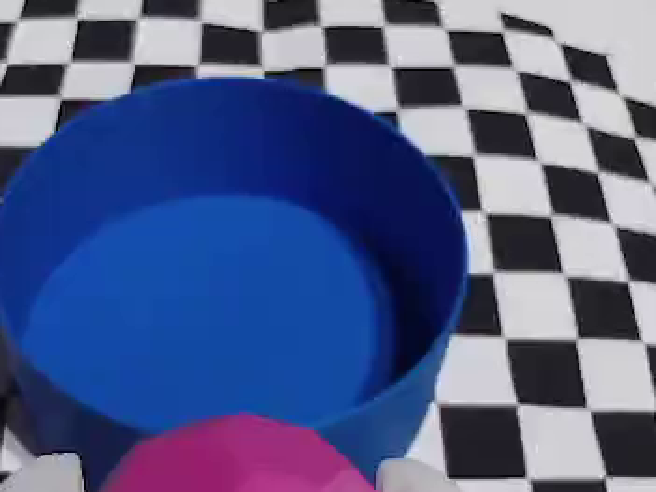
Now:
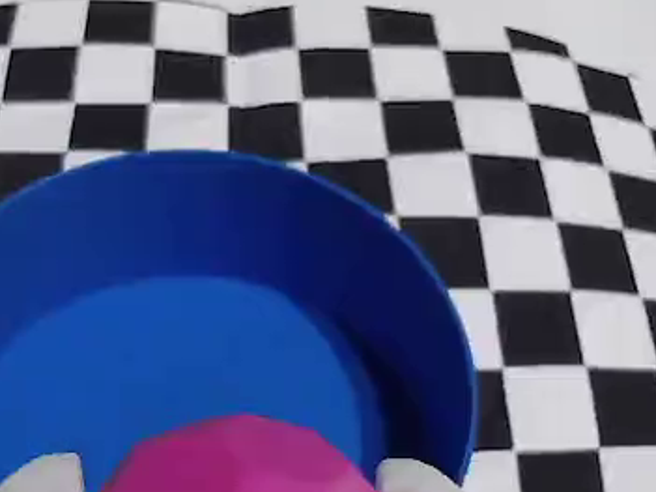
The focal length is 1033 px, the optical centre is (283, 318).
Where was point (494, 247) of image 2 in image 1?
[486, 181]
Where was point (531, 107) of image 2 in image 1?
[520, 75]
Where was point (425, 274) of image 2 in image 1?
[425, 171]
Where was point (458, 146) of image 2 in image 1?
[458, 103]
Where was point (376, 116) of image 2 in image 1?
[389, 79]
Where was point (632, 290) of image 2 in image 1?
[606, 220]
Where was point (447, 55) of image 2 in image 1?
[450, 33]
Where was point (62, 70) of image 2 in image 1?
[122, 37]
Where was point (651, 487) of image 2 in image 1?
[623, 374]
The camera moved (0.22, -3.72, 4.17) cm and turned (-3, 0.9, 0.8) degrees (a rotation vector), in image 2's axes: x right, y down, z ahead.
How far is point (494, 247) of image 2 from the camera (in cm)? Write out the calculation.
Same point in image 1: (486, 181)
Lens distortion: small
With the camera's turn undone = (486, 181) rotated by (3, -0.9, -0.8) degrees = (469, 123)
Shift in y = 123 − 247 = -124 px
Pixels from centre = 123 − 318 = -195 px
Depth = (focal length × move down − pixels from centre × move ahead) ÷ shift = (1033 × (-3.72) − (-195) × 4.17) ÷ (-124) = (-3842.76 − (-813.15)) ÷ (-124) = -3029.61 ÷ (-124) = 24.4 cm
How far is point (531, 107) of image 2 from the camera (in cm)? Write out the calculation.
Same point in image 1: (520, 75)
Lens distortion: too large to triangulate
Estimated depth ≈ 26.8 cm
